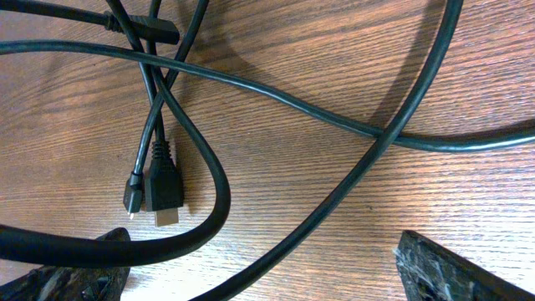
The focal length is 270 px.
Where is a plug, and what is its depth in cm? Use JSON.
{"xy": [164, 185], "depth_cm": 16.5}
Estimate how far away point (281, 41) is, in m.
0.148
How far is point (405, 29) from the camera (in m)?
0.122
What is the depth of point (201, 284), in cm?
17.0
